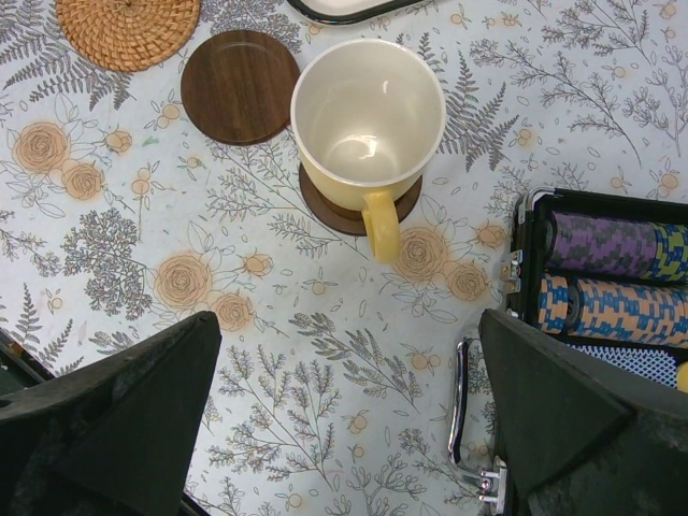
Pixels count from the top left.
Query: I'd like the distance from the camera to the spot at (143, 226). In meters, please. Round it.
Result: 0.34
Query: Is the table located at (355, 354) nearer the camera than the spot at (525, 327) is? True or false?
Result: False
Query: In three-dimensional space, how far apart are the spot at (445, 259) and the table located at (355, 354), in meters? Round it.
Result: 0.10
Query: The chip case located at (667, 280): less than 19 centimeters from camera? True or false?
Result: False
